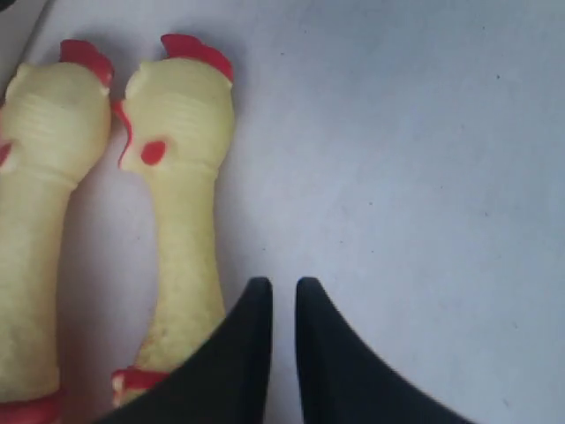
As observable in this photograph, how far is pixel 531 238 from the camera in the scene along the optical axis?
0.237m

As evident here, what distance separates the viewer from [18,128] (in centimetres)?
18.3

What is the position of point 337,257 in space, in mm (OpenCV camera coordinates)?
(29, 34, 226)

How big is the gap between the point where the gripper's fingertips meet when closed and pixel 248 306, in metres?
0.024

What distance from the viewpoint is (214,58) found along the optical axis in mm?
209

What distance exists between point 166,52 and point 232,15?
4.1 centimetres

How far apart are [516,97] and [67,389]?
27.7 cm

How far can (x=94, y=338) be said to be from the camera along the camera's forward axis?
0.687 ft

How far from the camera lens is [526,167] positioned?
24.3 cm

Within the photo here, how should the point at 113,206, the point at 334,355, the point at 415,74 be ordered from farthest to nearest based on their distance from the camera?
the point at 415,74, the point at 113,206, the point at 334,355

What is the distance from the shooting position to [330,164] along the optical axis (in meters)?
0.232

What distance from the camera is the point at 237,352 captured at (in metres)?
0.083

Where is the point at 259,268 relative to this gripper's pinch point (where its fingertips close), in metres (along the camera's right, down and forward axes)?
(-0.013, 0.007, 0.102)

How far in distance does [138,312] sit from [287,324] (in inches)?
2.89

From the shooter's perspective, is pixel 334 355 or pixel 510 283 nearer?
pixel 334 355

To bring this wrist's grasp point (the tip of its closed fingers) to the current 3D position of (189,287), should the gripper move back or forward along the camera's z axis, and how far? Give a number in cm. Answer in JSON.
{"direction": "forward", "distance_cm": 5.7}

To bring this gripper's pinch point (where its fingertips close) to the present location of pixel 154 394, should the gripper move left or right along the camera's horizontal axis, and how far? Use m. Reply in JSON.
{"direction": "left", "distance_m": 0.021}

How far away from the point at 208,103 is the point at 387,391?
0.154m

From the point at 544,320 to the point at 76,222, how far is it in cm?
24.6

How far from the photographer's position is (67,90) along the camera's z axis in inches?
7.44

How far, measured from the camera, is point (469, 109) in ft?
0.801

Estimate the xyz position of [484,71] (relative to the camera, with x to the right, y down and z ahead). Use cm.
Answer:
(11.5, -6.8, 24.8)

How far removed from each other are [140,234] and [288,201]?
76 millimetres

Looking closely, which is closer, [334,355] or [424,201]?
[334,355]

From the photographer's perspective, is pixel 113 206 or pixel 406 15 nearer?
pixel 113 206

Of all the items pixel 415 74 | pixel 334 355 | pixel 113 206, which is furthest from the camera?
pixel 415 74

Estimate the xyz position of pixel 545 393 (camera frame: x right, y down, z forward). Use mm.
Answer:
(137, 104, 227)
